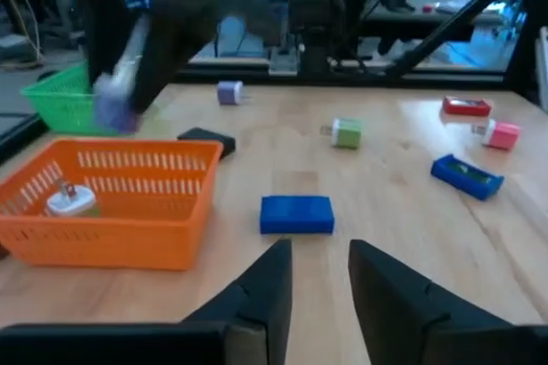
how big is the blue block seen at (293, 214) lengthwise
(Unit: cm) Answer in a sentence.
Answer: That's around 6.1 cm.
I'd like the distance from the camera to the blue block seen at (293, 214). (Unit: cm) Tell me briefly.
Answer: About 28.5 cm.
